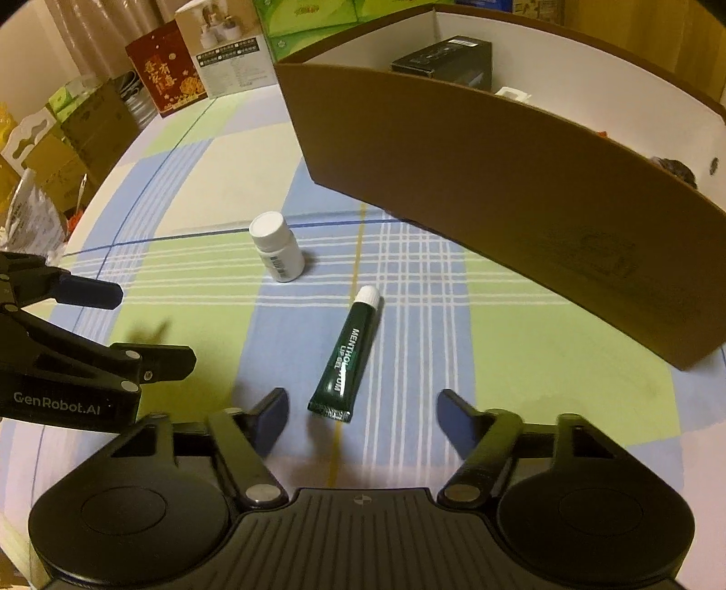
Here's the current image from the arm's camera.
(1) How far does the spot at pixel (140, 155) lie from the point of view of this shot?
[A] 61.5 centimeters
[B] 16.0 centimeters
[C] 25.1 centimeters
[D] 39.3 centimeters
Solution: D
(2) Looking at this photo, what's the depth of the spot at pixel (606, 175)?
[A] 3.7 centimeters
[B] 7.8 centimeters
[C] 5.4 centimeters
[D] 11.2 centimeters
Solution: D
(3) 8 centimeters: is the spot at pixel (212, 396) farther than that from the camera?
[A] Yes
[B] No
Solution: A
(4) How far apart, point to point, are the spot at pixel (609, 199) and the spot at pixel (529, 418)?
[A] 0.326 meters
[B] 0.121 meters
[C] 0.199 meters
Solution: B
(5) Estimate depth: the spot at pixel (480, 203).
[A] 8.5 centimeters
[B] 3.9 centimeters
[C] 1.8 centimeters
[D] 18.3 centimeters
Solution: D
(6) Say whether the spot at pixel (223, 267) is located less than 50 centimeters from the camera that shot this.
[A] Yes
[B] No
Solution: A
